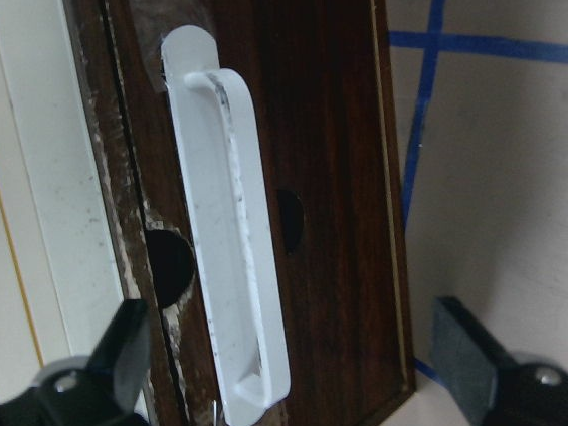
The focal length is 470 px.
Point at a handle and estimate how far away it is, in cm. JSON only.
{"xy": [211, 104], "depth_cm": 21.5}
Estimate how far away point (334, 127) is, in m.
0.285
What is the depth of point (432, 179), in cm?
31.0
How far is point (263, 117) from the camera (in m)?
0.250
